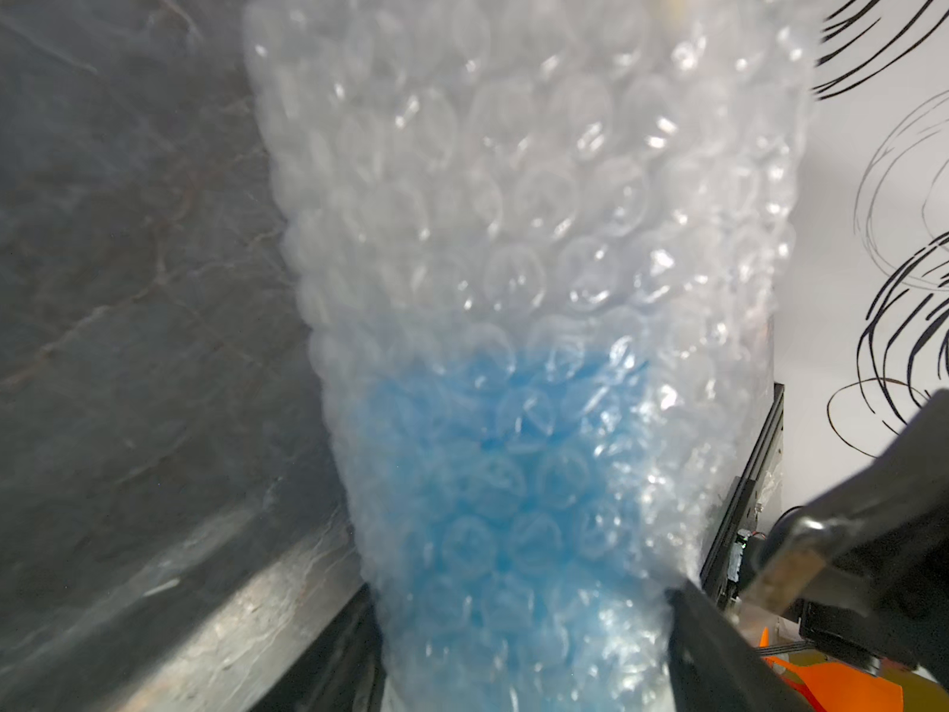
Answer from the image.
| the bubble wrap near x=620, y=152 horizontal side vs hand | right |
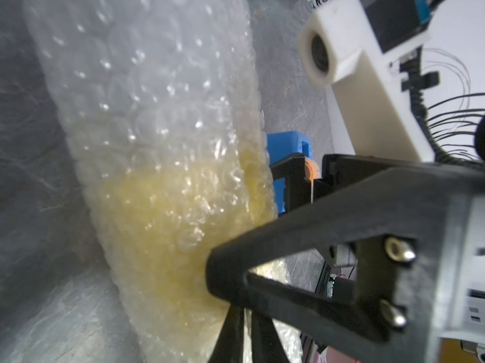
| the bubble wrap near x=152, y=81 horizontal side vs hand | left |
